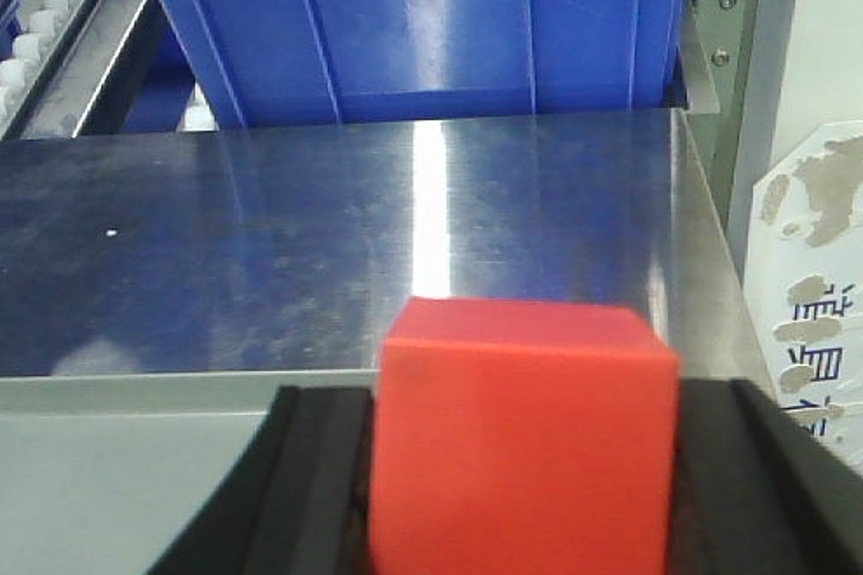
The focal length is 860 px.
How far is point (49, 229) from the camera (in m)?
0.51
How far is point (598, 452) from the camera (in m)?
0.09
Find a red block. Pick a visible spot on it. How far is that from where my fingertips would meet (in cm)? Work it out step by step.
Where the fingertips would meet: pixel (514, 420), depth: about 12.0 cm
Red block: pixel (525, 419), depth: about 9.3 cm
Forward = object depth - fingertip depth = 9.3 - 12.0 = -2.7 cm
Right of the fingertips: about 0.1 cm
Down from the fingertips: about -0.7 cm
Distance = sqrt(forward^2 + right^2 + down^2) = sqrt((-2.7)^2 + 0.1^2 + (-0.7)^2) = 2.8 cm
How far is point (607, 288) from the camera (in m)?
0.45
